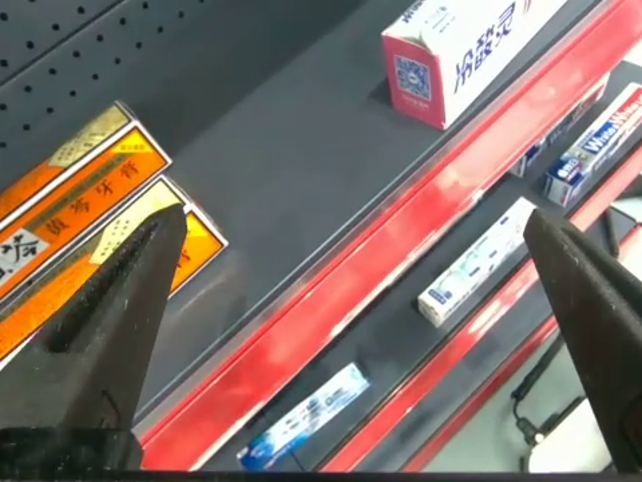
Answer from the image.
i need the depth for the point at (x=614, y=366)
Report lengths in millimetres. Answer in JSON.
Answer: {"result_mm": 87}
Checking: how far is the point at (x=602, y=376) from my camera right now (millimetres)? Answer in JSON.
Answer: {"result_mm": 91}
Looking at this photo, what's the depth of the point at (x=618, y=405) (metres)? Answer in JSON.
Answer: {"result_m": 0.085}
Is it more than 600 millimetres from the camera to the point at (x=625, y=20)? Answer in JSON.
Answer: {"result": false}
